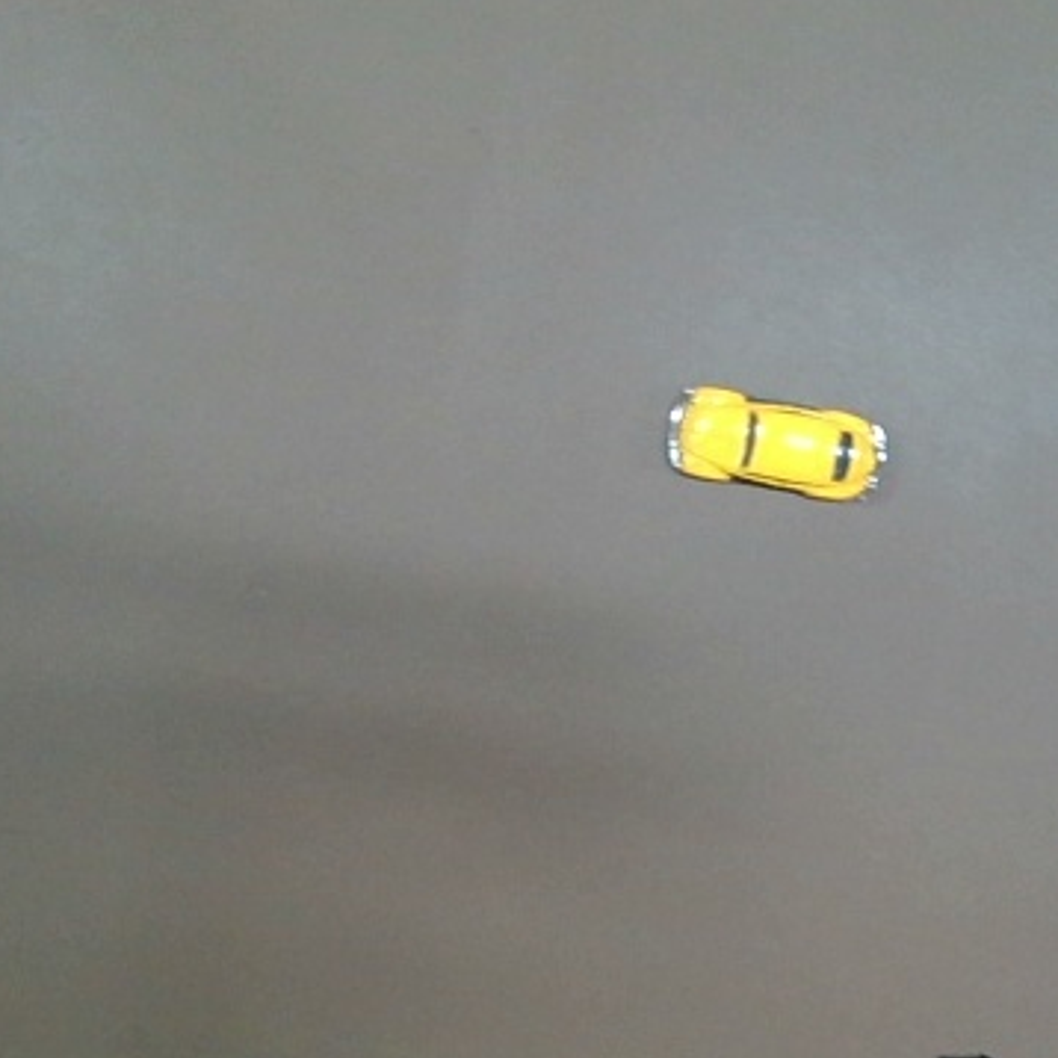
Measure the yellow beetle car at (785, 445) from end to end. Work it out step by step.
Physical span ≈ 11.5 cm
Edges: (670, 427), (886, 462)
Span in pixels = √((886 − 670)² + (462 − 427)²) = 219 px
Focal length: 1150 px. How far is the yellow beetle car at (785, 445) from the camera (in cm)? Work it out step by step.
Depth = focal length × physical span ÷ span in pixels = 1150 × 11.5 ÷ 219 = 60.4 cm
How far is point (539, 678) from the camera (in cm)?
65.3
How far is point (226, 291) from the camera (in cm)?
61.7
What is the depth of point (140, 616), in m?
0.652
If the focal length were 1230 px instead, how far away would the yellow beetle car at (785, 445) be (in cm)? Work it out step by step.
Depth = focal length × physical span ÷ span in pixels = 1230 × 11.5 ÷ 219 = 64.6 cm
